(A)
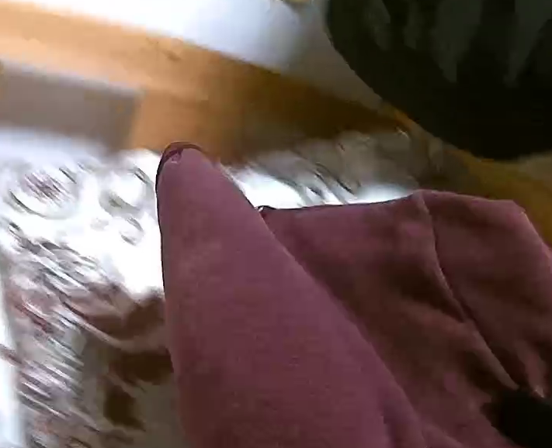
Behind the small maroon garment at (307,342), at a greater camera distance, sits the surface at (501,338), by 3.4 centimeters.
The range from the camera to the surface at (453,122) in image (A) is 45.1 centimeters.
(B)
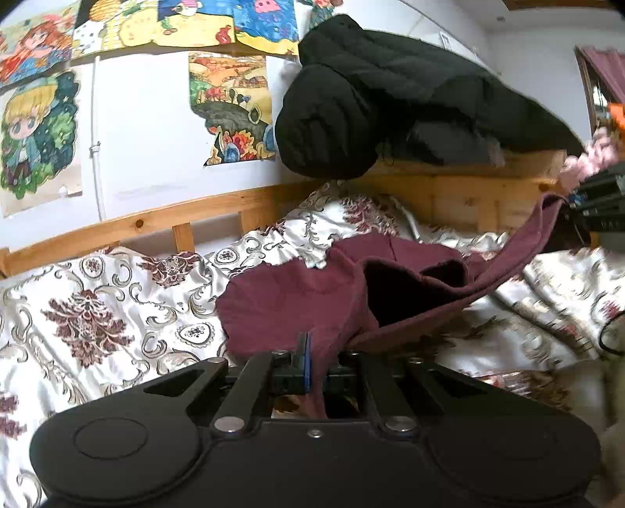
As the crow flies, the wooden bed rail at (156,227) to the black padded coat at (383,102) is 60.0 centimeters.
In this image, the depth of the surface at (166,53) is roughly 57.5 centimeters.
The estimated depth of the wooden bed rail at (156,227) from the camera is 63.4 centimeters.
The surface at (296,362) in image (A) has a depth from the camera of 15.8 centimeters.
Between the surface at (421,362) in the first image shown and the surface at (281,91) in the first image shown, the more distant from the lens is the surface at (281,91) in the first image shown.
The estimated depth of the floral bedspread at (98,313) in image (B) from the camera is 41.1 centimeters.
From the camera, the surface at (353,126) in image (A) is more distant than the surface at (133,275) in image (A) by 29.6 centimeters.
